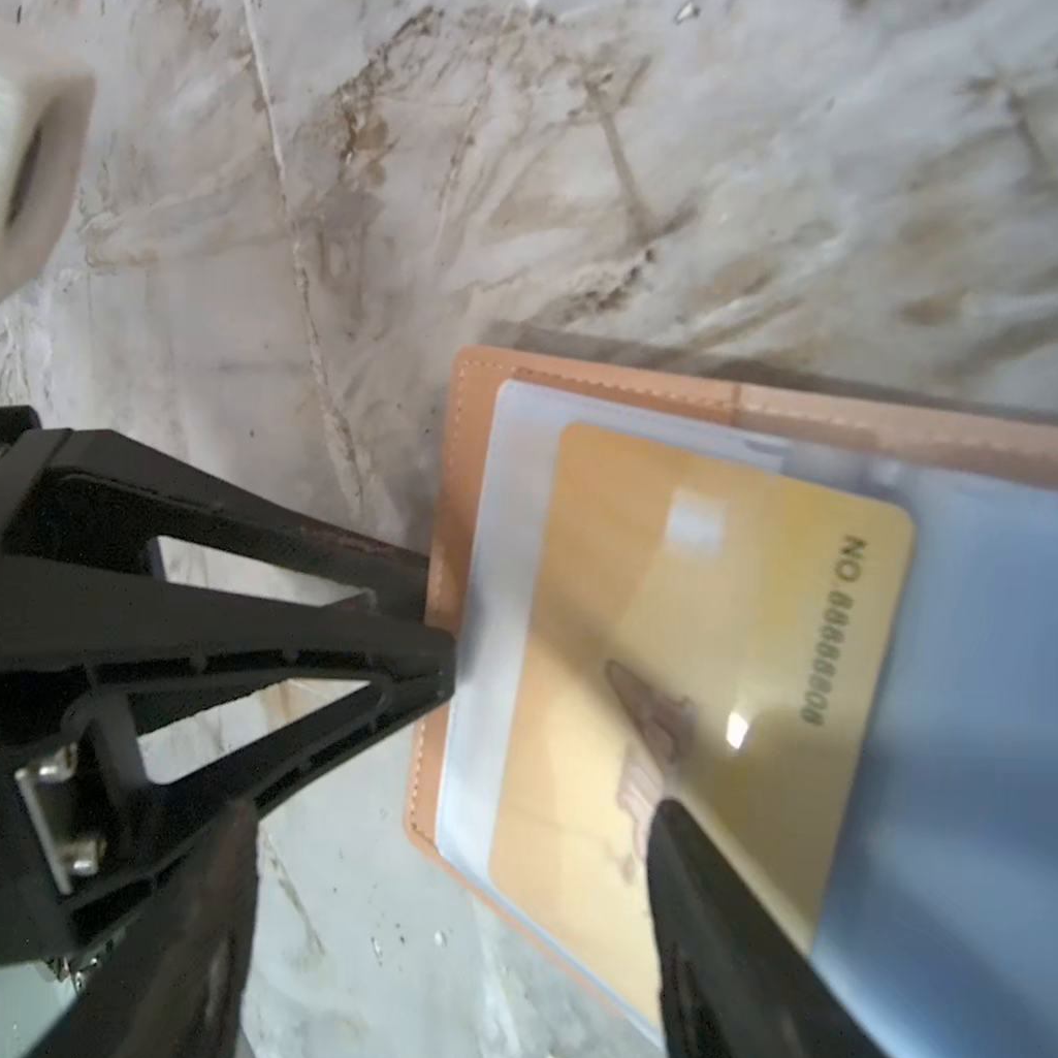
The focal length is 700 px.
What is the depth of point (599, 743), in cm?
12.0
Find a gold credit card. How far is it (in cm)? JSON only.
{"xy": [717, 582], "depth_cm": 10.7}
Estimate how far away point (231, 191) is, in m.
0.222
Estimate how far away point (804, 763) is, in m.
0.098
